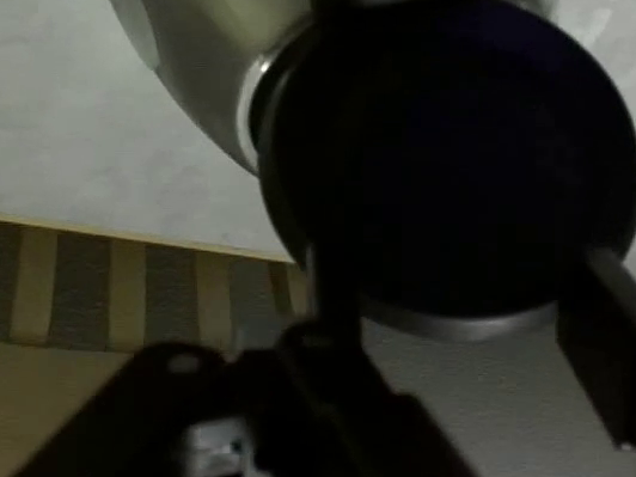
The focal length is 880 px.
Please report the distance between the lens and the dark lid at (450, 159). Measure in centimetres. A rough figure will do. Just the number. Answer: 18
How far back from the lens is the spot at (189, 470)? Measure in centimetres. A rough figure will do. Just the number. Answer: 11
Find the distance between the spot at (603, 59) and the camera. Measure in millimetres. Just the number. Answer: 553
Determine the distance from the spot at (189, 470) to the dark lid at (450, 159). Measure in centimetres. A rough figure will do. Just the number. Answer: 9
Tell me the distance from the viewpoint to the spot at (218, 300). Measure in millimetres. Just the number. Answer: 644
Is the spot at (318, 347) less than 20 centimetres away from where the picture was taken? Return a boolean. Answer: True
